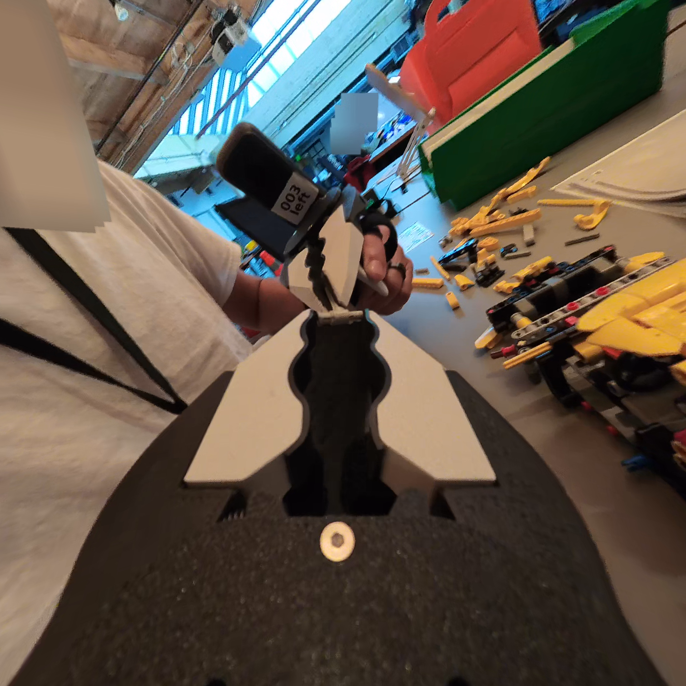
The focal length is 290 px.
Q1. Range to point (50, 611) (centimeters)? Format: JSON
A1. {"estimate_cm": 15.7}

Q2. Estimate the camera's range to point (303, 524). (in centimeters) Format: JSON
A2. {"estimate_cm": 5.2}

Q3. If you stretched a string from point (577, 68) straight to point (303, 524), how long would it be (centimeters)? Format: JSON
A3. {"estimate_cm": 56.1}

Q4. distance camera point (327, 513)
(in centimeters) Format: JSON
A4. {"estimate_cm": 17.7}

